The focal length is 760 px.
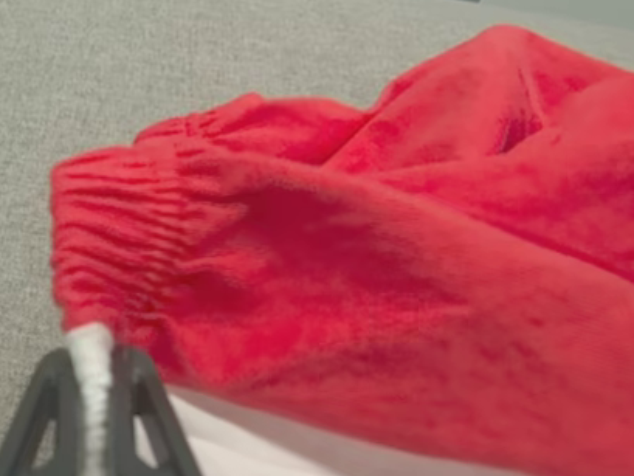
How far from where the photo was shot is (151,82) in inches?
9.85

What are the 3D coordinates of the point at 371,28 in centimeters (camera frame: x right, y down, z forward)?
(1.8, -8.1, 32.8)

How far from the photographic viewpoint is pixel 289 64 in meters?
0.283

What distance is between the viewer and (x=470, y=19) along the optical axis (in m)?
0.369

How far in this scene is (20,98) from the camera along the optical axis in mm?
225

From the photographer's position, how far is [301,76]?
0.907 feet

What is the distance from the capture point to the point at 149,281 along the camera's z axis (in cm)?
12.8

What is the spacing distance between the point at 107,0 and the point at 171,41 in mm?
37

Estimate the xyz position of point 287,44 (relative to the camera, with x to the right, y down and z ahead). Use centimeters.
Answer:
(-1.2, -7.0, 29.7)

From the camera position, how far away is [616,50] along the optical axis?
1.251 feet

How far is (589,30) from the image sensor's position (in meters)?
0.397
